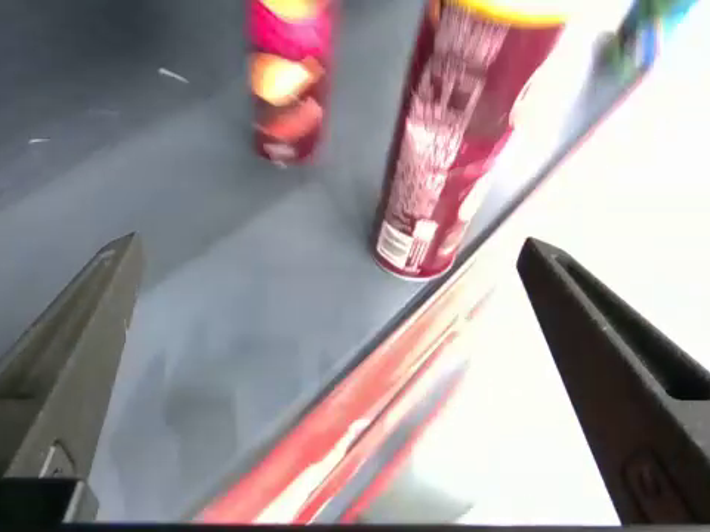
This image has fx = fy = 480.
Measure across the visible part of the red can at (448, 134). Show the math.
Real size ~ 6.0 cm
Endpoints: (398, 117), (498, 152)
Apparent size = sqrt((498 - 398)**2 + (152 - 117)**2) = 106 px
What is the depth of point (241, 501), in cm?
26.1
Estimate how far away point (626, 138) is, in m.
0.483
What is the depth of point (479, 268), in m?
0.364
